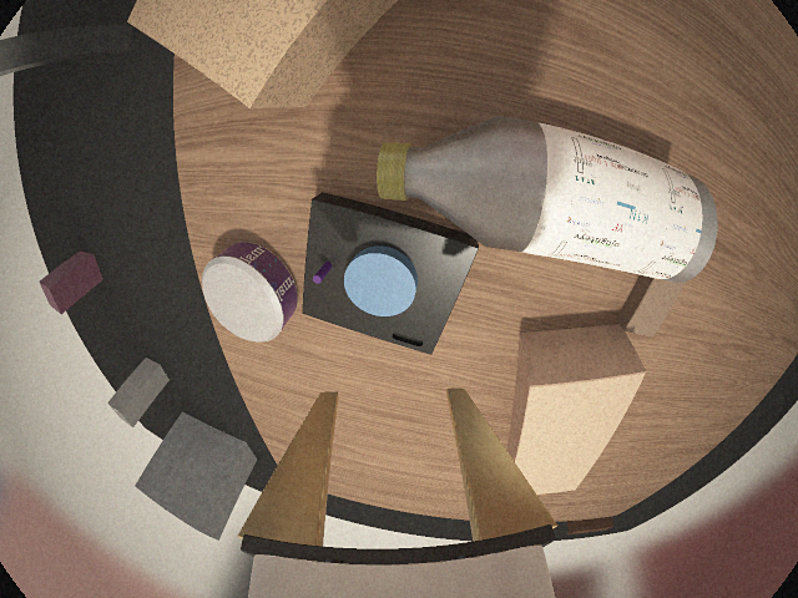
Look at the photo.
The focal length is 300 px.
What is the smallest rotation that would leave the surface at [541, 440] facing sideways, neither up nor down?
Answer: roughly 90°
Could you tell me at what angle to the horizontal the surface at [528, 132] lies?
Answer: roughly 56°
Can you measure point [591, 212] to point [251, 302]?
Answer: roughly 9 inches
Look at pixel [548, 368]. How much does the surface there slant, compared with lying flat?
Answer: roughly 90°
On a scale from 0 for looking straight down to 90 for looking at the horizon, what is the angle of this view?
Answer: roughly 35°
